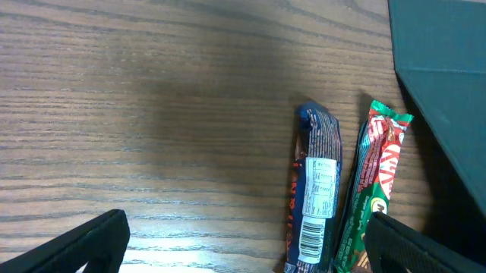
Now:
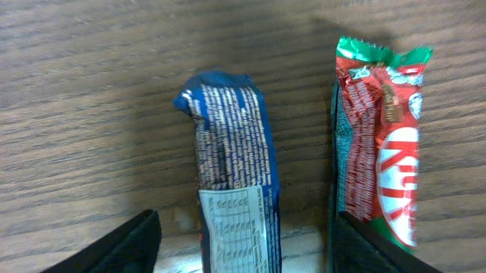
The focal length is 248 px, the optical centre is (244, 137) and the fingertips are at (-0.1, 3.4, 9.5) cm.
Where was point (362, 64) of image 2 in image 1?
[380, 114]
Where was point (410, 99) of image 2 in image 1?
[399, 134]
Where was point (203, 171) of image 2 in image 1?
[313, 147]
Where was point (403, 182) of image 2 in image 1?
[390, 168]
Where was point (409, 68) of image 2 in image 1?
[401, 122]
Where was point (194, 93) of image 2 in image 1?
[312, 111]
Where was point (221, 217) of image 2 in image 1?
[319, 170]
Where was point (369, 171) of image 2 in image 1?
[375, 162]
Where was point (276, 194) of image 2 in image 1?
[340, 166]
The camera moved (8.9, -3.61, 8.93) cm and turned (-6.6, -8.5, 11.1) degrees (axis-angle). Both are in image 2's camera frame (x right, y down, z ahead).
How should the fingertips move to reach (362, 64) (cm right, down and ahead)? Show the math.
Same point in image 1: (380, 114)
Lens distortion: small
Without the rotation = (380, 114) rotated by (6.6, 8.5, -11.1) degrees = (426, 48)
Parallax in x = 426 − 362 = 64 px
Pixels from centre = 426 − 244 = 182 px
Depth = (focal length × move right − pixels from centre × move ahead) ÷ parallax = (248 × 8.9 − 182 × 8.93) ÷ 64 = (2207.2 − 1625.26) ÷ 64 = 581.94 ÷ 64 = 9.1 cm
Right of the camera = (x − centre x) × depth ÷ focal length = (362 − 244) × 9.1 ÷ 248 = 4.3 cm
Down from the camera = (y − centre y) × depth ÷ focal length = (64 − 137) × 9.1 ÷ 248 = -2.7 cm
From the fingertips = (right, down, depth) − fingertips = (4.3, -2.7, 9.1) − (-0.1, 3.4, 9.5) = (4.4, -6.1, -0.4) cm
Is that point where the fingertips would close? no
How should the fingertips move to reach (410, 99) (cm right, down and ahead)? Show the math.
Same point in image 1: (399, 134)
Lens distortion: small
Without the rotation = (399, 134) rotated by (6.6, 8.5, -11.1) degrees = (452, 66)
Parallax in x = 452 − 410 = 42 px
Pixels from centre = 452 − 244 = 208 px
Depth = (focal length × move right − pixels from centre × move ahead) ÷ parallax = (248 × 8.9 − 208 × 8.93) ÷ 42 = (2207.2 − 1857.44) ÷ 42 = 349.76 ÷ 42 = 8.3 cm
Right of the camera = (x − centre x) × depth ÷ focal length = (410 − 244) × 8.3 ÷ 248 = 5.6 cm
Down from the camera = (y − centre y) × depth ÷ focal length = (99 − 137) × 8.3 ÷ 248 = -1.3 cm
From the fingertips = (right, down, depth) − fingertips = (5.6, -1.3, 8.3) − (-0.1, 3.4, 9.5) = (5.7, -4.7, -1.2) cm
Is that point where the fingertips would close? no
